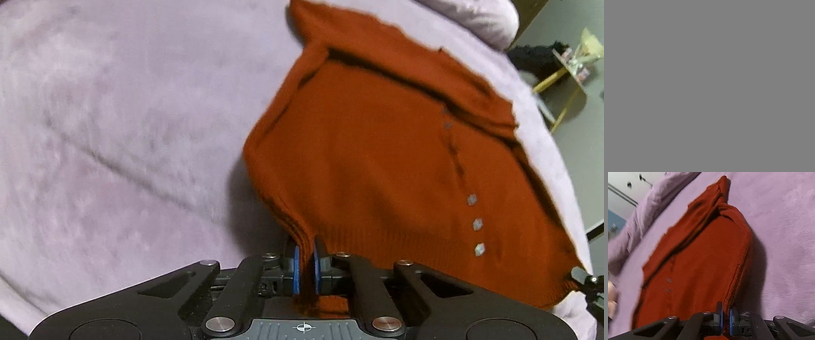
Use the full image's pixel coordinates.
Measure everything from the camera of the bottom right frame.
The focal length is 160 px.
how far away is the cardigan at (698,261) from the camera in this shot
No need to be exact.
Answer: About 12 inches.
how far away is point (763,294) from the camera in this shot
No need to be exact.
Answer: About 6 inches.
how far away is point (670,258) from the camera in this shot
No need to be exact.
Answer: About 17 inches.
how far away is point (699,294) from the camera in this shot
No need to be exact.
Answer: About 10 inches.
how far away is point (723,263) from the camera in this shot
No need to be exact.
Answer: About 10 inches.
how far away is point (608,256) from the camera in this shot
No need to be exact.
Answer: About 46 inches.
